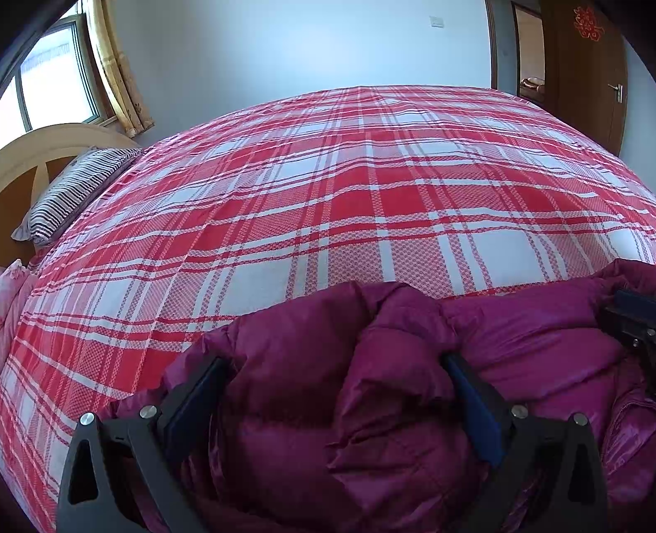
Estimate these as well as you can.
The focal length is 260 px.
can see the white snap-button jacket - N
